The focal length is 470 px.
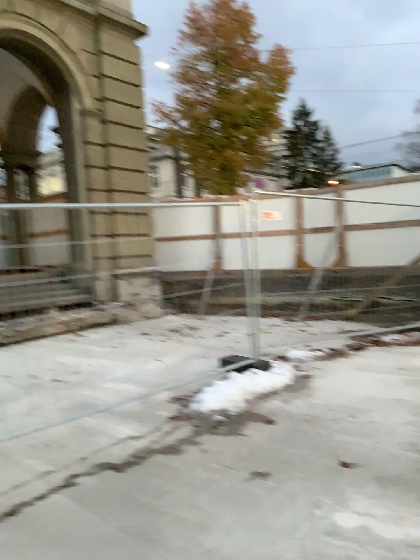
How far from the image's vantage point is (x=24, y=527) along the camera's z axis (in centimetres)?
264

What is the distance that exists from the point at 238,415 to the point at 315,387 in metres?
0.97

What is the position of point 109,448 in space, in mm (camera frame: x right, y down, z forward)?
(-761, 1332, 3549)

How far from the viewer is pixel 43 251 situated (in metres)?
3.84

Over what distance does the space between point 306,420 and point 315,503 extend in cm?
121

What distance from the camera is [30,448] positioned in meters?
3.71

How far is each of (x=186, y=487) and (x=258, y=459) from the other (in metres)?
0.57

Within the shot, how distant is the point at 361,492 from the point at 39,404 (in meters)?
3.13

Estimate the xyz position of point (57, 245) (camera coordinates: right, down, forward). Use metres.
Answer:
(-1.28, -0.24, 3.92)

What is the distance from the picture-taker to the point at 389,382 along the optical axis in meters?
4.53

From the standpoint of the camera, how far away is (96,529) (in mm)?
2570

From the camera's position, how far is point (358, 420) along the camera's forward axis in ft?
12.2

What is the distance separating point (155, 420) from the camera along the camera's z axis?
4090mm

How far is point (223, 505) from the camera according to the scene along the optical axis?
2.69m

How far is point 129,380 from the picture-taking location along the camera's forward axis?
185 inches

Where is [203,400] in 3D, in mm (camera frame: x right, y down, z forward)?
(-52, 1175, 4320)
